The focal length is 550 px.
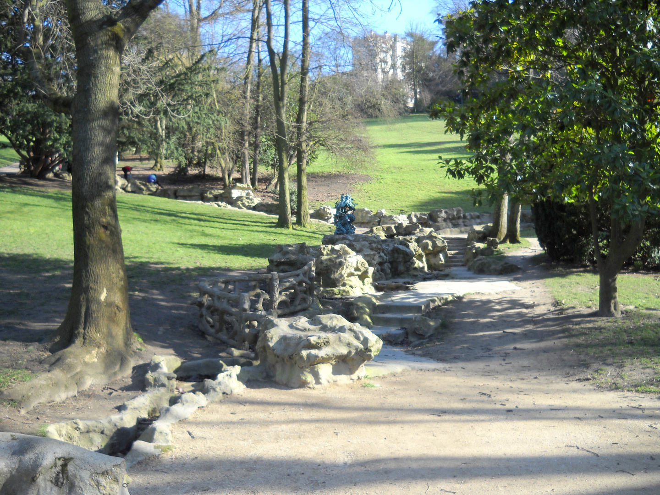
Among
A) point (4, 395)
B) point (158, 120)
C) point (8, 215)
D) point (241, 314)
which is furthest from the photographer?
point (158, 120)

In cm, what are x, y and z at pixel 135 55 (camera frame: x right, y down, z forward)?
(-557, -550, 1568)

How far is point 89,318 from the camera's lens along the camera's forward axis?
6668 mm

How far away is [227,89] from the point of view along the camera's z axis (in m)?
31.7

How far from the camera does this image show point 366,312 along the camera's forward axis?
32.7 ft

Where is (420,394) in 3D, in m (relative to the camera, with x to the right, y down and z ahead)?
(0.96, 1.57, 5.82)

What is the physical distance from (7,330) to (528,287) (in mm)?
9832

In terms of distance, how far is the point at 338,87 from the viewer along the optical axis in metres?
27.3

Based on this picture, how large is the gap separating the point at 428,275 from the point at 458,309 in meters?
3.82

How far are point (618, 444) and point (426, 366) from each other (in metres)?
3.07

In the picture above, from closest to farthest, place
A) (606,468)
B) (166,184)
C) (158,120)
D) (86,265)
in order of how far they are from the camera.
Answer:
(606,468) → (86,265) → (158,120) → (166,184)

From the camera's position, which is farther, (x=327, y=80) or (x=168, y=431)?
(x=327, y=80)

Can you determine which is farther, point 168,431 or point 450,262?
point 450,262

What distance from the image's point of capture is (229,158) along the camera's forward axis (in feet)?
105

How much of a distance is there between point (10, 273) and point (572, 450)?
33.1 ft

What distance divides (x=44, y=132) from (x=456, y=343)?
18562 mm

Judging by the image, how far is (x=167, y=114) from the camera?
20.2 metres

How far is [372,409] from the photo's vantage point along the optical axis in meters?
5.29

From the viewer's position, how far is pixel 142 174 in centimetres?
3744

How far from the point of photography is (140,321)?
872 cm

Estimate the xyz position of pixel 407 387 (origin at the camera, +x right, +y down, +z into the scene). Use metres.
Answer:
(0.87, 1.57, 6.12)

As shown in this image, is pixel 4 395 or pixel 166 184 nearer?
pixel 4 395

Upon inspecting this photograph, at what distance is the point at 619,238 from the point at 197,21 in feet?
55.3
